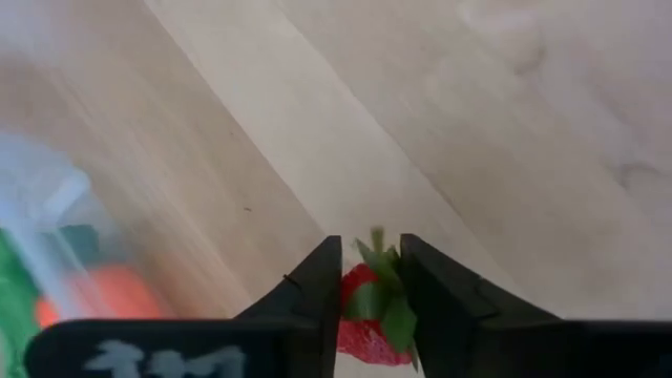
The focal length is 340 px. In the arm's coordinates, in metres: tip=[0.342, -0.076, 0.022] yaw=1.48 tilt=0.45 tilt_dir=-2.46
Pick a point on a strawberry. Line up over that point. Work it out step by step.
Strawberry: at (370, 309)
Spot straight below the gripper: (389, 231)
Gap right in the image ~ 0.002 m
Gap up in the image ~ -0.016 m
Image right, in the arm's axes = (cos(yaw), sin(yaw)) = (cos(1.48), sin(1.48)) = (0.091, 0.996)
Image up, in the arm's axes = (-sin(yaw), cos(yaw)) = (-0.996, 0.091)
Move = gap right * image right + gap up * image up = 0.002 * (0.091, 0.996) + (-0.016) * (-0.996, 0.091) = (0.016, 0.001) m
Goal = tip + move = (0.342, -0.076) + (0.016, 0.001) = (0.358, -0.075) m
Length of the move = sqrt(0.016**2 + 0.001**2) = 0.016 m
Lined up already (within 0.02 m)? 0.016 < 0.02, so yes
